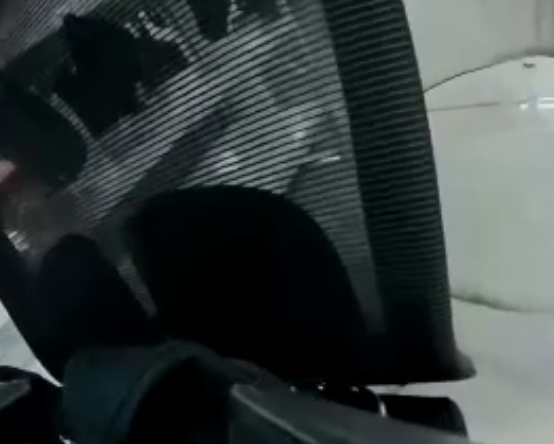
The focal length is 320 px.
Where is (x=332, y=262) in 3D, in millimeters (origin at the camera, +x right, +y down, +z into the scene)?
(37, 27, 230)

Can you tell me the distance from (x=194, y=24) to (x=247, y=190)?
10.8 cm

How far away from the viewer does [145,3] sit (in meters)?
0.167

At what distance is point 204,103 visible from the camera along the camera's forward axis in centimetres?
19.3

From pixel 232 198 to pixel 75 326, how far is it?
8.76 inches

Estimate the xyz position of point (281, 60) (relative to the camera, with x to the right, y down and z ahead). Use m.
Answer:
(0.007, -0.090, 0.180)

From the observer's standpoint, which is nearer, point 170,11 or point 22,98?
point 170,11

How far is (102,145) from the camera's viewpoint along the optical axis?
0.207 metres

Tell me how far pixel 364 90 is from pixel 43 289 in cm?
32.9

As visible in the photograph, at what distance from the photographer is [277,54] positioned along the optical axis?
178 mm

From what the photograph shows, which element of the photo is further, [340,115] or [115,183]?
[115,183]

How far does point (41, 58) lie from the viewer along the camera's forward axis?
0.181m

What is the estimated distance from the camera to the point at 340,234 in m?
0.220

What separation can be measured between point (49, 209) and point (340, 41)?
10.05 inches

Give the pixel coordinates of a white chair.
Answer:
(544, 200)

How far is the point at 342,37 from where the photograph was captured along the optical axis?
0.171m

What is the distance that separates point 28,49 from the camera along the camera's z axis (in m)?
0.178

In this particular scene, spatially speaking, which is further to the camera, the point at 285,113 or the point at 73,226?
the point at 73,226
